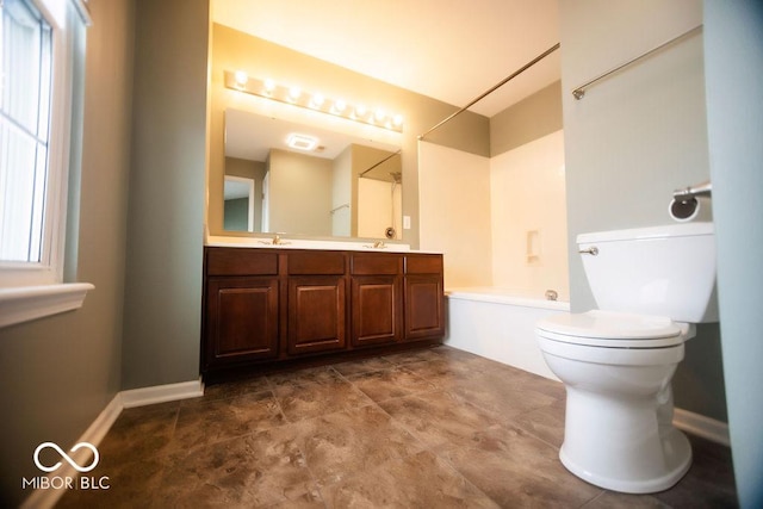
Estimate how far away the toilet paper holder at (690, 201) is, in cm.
111.9
